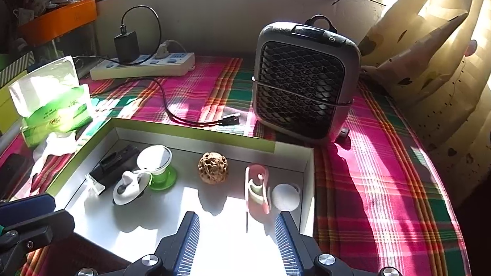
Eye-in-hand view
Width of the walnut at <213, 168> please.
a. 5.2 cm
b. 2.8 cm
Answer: b. 2.8 cm
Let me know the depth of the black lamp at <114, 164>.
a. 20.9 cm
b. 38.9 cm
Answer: a. 20.9 cm
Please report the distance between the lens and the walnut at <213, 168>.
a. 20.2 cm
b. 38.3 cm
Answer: a. 20.2 cm
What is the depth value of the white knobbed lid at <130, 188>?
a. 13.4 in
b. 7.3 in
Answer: b. 7.3 in
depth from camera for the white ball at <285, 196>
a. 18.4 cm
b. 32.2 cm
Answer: a. 18.4 cm
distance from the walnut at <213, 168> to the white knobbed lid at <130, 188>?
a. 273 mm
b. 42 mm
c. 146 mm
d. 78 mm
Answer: d. 78 mm
